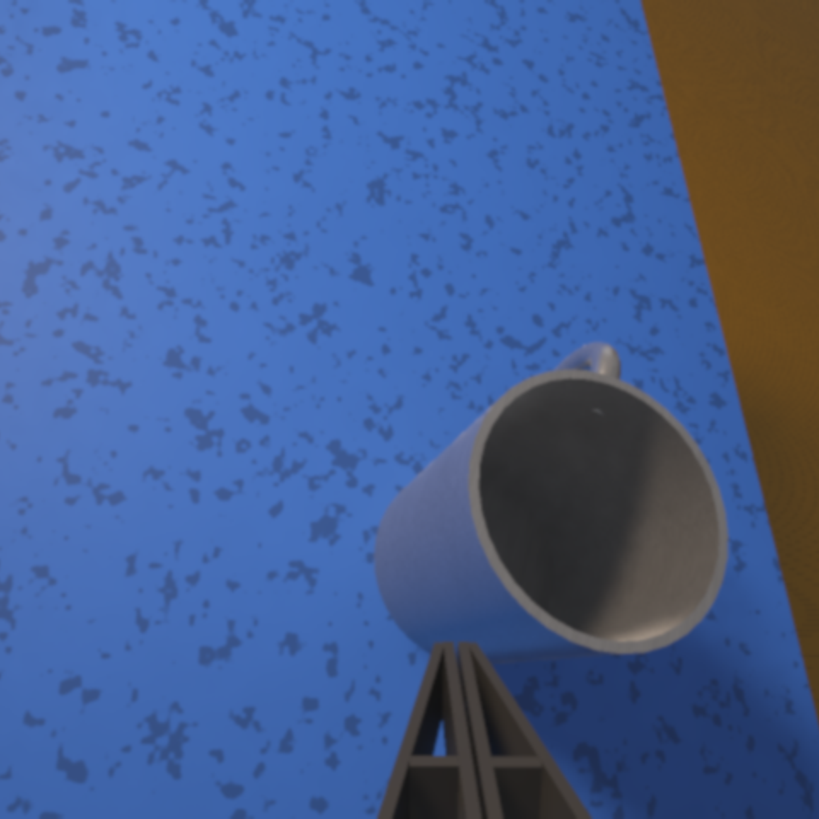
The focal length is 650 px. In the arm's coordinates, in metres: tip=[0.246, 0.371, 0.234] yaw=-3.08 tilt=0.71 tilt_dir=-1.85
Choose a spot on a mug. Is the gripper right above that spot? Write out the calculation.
Mug: pixel (560, 524)
Going straight down, the gripper lands at: (309, 683)
Offset right in the picture ≈ 0.099 m
Offset up in the picture ≈ 0.062 m
Picture right, in the arm's axes = (cos(yaw), sin(yaw)) = (cos(-3.08), sin(-3.08)) = (-0.998, -0.062)
Picture up, in the arm's axes = (-sin(yaw), cos(yaw)) = (0.062, -0.998)
Move = offset right × picture right + offset up × picture up = 0.099 × (-0.998, -0.062) + 0.062 × (0.062, -0.998) = (-0.095, -0.068) m
New position = tip + move = (0.246, 0.371) + (-0.095, -0.068) = (0.151, 0.303) m
Distance to move = √((-0.095)² + (-0.068)²) = 0.117 m
Lined up (within 0.02 m)? 0.117 ≥ 0.02, so no
